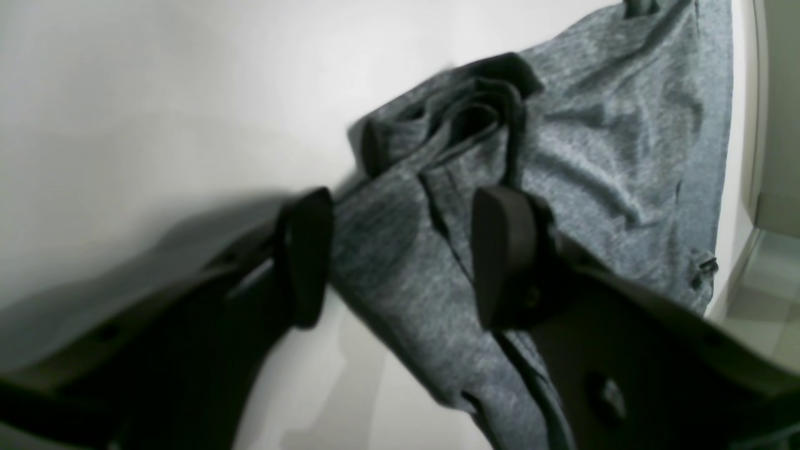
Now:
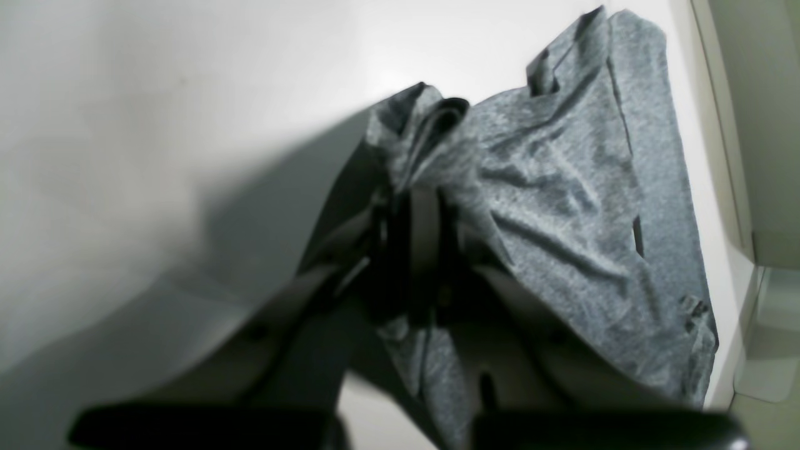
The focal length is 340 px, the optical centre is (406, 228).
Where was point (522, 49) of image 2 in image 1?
out of view
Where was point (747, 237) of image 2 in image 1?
[754, 198]
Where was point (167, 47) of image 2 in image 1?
out of view
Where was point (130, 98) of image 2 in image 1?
out of view
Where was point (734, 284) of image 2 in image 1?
[734, 243]
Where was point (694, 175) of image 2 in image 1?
[733, 124]
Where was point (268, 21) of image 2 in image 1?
out of view
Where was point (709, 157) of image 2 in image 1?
[748, 108]
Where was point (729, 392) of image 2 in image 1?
hidden
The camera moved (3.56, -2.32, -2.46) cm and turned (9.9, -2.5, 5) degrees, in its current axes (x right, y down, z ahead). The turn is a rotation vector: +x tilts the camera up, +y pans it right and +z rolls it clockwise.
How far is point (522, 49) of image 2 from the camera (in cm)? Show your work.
Same point in image 1: out of view, so can't triangulate
Depth ≈ 25.0 cm
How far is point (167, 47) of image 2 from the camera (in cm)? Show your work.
Same point in image 1: out of view, so can't triangulate
Depth ≈ 13.5 cm
